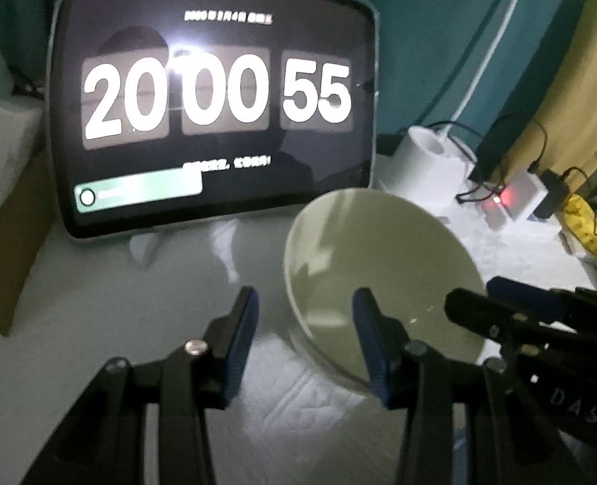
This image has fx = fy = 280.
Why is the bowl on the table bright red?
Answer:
It isn't red; it's pale cream.
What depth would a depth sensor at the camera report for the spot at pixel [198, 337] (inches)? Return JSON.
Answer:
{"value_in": 6.0}
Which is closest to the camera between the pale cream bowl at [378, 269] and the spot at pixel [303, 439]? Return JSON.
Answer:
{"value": "spot at pixel [303, 439]"}
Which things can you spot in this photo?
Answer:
A screen, a bowl, gripper jaws, plugs and cables
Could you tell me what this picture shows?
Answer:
Black gripper fingers reach toward a pale bowl tipped on its side on a white surface, with a lit clock display and some plugs and cables behind it.
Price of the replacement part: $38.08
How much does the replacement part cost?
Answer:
$38.08
